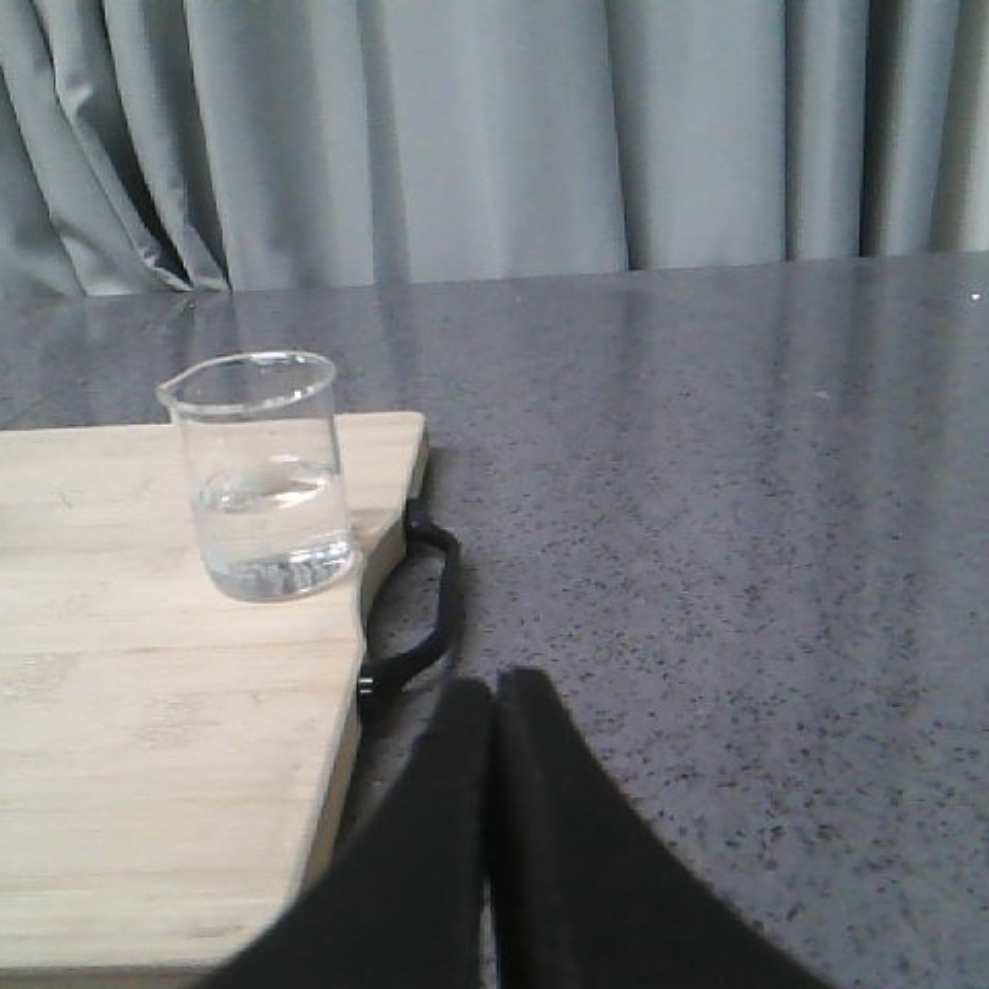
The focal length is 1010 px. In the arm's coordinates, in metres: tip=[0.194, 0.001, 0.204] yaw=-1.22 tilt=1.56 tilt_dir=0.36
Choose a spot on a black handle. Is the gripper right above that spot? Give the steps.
Black handle: pixel (417, 608)
Where the gripper would land: below the image
Gap right in the image ≈ -0.037 m
Gap up in the image ≈ 0.182 m
Image right, in the arm's axes = (cos(yaw), sin(yaw)) = (cos(-1.22), sin(-1.22)) = (0.344, -0.939)
Image up, in the arm's axes = (-sin(yaw), cos(yaw)) = (0.939, 0.344)
Move = gap right × image right + gap up × image up = -0.037 × (0.344, -0.939) + 0.182 × (0.939, 0.344) = (0.158, 0.097) m
New position = tip + move = (0.194, 0.001) + (0.158, 0.097) = (0.352, 0.098) m
Length of the move = √(0.158² + 0.097²) = 0.185 m
Lined up (within 0.02 m)? 0.185 ≥ 0.02, so no
